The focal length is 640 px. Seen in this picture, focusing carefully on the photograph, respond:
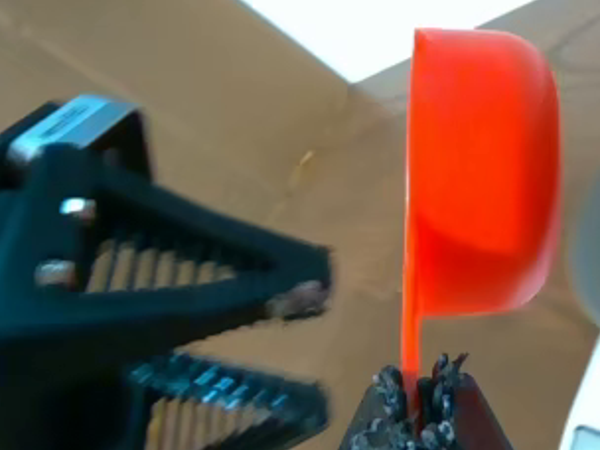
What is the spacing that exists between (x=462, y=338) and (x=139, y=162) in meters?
0.284

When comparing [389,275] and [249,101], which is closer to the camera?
[389,275]

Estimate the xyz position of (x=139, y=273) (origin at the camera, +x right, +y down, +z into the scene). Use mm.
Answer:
(-41, 12, 175)

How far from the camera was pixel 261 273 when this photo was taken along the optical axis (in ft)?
0.537

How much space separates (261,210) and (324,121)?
0.176 metres

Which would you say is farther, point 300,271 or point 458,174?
point 300,271

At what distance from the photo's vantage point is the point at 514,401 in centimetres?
36.7

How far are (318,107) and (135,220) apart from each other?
877 millimetres

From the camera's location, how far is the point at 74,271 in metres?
0.151

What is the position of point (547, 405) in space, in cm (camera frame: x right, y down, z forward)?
(13.8, 10.1, 34.4)

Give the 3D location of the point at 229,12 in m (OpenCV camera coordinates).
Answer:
(-0.101, -0.317, 0.974)

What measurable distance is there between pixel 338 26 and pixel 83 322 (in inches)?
32.54

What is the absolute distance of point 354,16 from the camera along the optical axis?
0.855m

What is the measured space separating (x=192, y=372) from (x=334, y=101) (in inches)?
33.64

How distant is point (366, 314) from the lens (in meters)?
0.581

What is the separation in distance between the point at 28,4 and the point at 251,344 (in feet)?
1.734

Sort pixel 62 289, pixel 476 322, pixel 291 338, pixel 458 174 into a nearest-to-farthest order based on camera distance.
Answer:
pixel 458 174, pixel 62 289, pixel 476 322, pixel 291 338

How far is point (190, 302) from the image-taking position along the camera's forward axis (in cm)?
14.6

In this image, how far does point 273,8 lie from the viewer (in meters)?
0.958

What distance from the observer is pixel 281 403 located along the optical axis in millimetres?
211

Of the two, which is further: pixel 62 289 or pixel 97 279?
pixel 97 279

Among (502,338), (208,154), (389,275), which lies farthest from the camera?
(208,154)

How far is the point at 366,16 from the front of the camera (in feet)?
2.754
